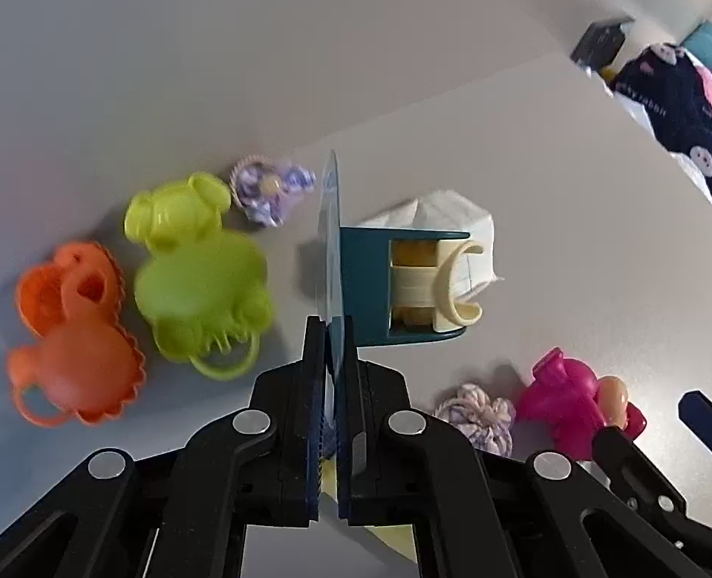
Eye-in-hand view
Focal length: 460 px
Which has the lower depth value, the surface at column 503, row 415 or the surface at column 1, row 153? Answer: It's the surface at column 1, row 153.
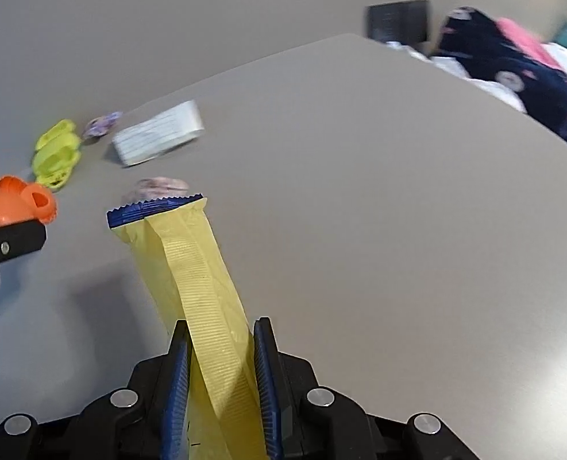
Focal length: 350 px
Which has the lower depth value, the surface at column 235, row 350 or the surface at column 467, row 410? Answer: It's the surface at column 235, row 350.
